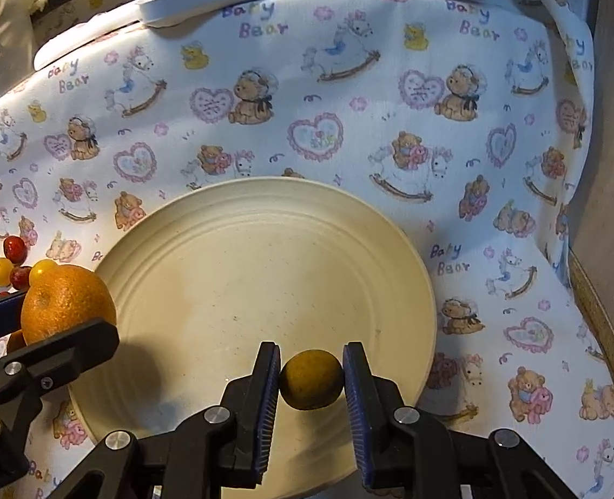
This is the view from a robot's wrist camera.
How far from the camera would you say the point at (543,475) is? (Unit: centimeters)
4.6

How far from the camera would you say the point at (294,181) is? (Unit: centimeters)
21.4

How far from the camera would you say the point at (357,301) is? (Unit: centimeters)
16.8

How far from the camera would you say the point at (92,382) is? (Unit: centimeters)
13.5

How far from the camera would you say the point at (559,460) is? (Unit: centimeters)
10.7

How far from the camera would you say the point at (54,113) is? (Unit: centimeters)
17.1

